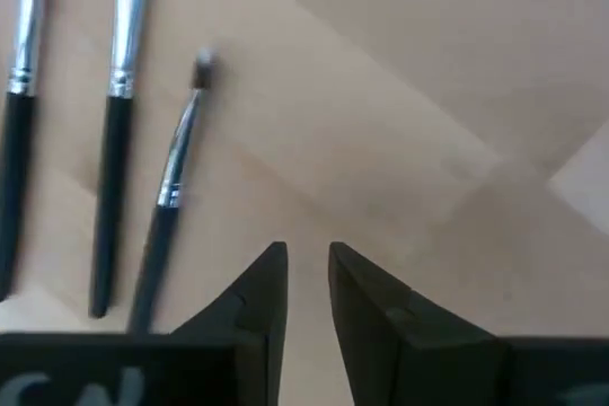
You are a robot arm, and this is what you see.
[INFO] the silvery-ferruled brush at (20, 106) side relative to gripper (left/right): left
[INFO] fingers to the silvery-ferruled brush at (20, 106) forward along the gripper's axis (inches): 1.3
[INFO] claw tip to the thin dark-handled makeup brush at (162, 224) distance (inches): 2.1
